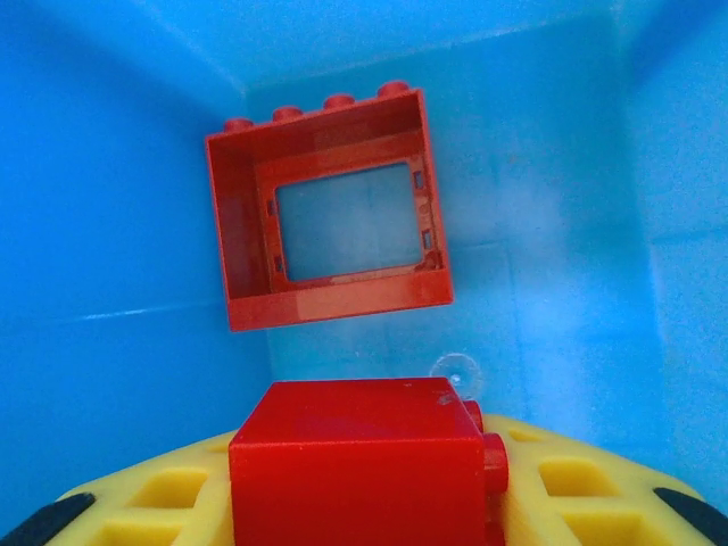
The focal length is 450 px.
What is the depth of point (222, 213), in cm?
13.1
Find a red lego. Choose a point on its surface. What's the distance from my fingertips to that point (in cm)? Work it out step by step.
Where the fingertips would meet: pixel (370, 441), depth: about 9.3 cm
Red lego: pixel (365, 461), depth: about 5.8 cm
Ahead = object depth - fingertip depth = 5.8 - 9.3 = -3.5 cm
Right of the fingertips: about -0.1 cm
Down from the fingertips: about -1.1 cm
Total distance = sqrt(ahead^2 + right^2 + down^2) = sqrt((-3.5)^2 + (-0.1)^2 + (-1.1)^2) = 3.7 cm
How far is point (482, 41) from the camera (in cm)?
14.3
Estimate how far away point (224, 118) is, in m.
0.144
